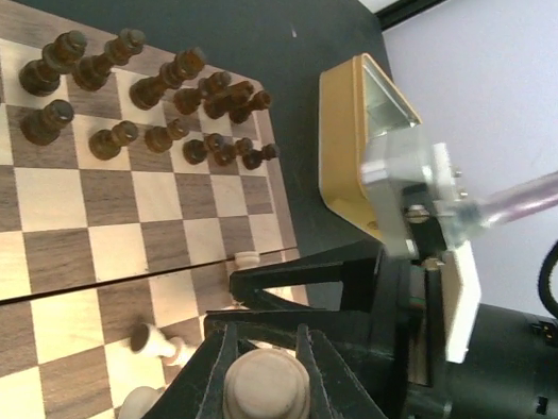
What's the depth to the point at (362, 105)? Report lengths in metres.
The camera is 0.442 m from the point at (362, 105).
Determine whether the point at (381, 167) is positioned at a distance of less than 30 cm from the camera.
Yes
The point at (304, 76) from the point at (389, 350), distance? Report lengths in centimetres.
My estimate is 37.6 cm.
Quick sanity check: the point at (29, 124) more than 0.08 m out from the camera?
Yes
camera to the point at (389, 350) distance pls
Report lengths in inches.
Estimated at 6.0 in.
